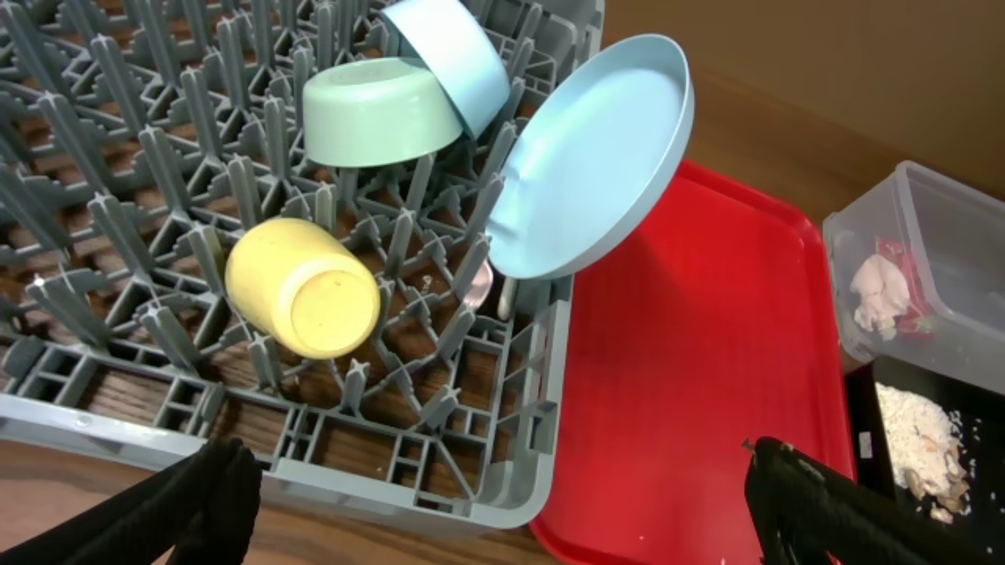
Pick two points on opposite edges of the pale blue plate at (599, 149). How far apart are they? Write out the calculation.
True size ≈ 17.8 cm
Opposite edges: (511, 275), (676, 44)
Apparent size = √((676 − 511)² + (275 − 44)²) = 284 px
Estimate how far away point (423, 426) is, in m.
0.346
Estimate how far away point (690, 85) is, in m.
0.281
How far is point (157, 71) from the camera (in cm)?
39.2
